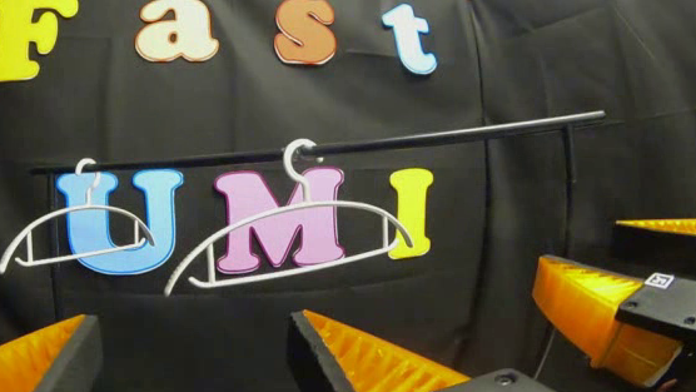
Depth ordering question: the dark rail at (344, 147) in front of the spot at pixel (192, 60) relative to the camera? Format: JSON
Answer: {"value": true}
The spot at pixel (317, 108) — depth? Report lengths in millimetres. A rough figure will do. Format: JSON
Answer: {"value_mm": 1140}
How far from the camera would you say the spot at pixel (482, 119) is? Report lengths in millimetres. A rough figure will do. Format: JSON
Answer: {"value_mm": 1431}
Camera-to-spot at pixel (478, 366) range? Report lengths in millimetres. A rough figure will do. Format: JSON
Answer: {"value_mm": 1313}
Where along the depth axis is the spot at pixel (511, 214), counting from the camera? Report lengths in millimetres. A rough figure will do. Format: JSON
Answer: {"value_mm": 1347}
